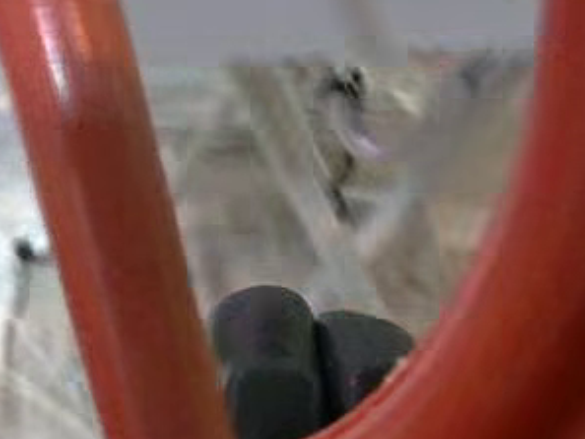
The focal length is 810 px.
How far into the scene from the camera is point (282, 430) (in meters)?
0.073

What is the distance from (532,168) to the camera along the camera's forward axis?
55mm

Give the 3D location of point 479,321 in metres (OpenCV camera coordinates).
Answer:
(0.013, 0.007, 0.057)

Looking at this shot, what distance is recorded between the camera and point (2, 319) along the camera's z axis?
0.972 m

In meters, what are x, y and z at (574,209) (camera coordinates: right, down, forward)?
(0.018, -0.001, 0.053)

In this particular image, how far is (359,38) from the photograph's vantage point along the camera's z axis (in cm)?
23.3

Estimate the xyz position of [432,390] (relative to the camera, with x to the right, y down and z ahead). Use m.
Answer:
(0.010, 0.013, 0.059)

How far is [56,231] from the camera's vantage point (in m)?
0.064

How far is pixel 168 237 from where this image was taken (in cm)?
6.6

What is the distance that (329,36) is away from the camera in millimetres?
230

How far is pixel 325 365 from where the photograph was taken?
0.086 m

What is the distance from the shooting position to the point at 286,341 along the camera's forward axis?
0.290ft
